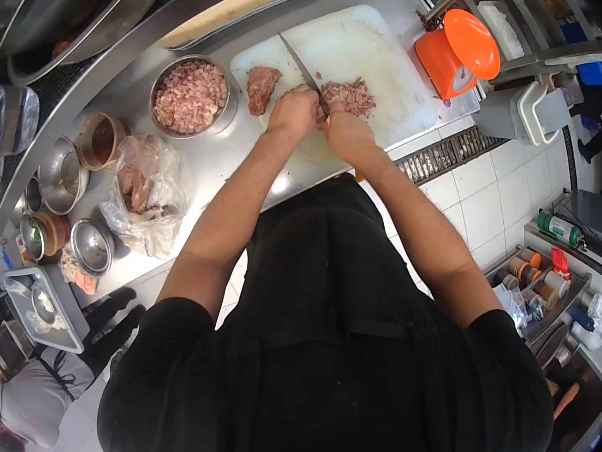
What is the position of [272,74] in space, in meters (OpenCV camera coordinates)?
(-0.051, -0.315, 0.460)

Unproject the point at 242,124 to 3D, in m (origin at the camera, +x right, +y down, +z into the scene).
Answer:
(-0.127, -0.232, 0.534)

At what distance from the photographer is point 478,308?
23.5 centimetres

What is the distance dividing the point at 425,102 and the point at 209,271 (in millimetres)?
580

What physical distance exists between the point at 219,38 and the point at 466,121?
1551 millimetres

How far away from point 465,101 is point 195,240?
2.349 ft

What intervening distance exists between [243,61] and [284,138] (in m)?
0.241

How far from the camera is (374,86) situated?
49.2 cm

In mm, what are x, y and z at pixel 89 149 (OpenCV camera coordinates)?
(-559, -213, 483)

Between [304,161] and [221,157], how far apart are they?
0.189m

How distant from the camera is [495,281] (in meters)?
1.416

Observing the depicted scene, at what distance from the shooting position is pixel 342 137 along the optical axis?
0.417m

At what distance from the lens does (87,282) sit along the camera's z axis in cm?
58.1

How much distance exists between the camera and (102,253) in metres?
0.573

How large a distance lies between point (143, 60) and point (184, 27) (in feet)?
0.498

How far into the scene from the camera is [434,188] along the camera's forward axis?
1419mm

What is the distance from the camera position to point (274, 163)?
406 millimetres

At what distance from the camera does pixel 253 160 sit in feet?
1.312
